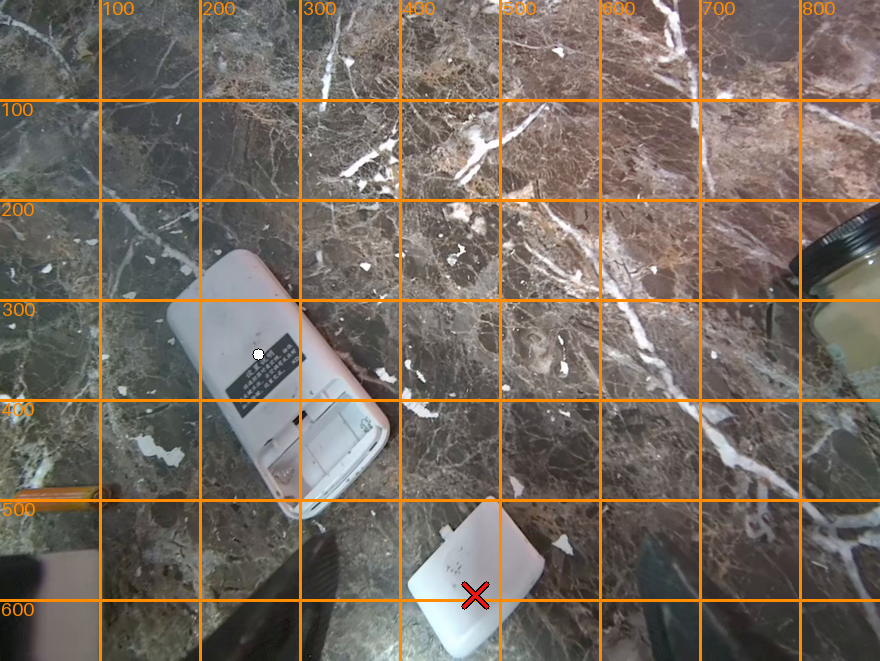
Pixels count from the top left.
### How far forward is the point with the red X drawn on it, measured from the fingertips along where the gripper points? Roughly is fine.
about 3 cm

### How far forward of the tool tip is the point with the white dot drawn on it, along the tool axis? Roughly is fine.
about 10 cm

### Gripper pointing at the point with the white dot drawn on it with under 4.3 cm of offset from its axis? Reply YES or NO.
NO

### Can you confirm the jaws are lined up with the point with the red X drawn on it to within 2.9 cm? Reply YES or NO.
NO

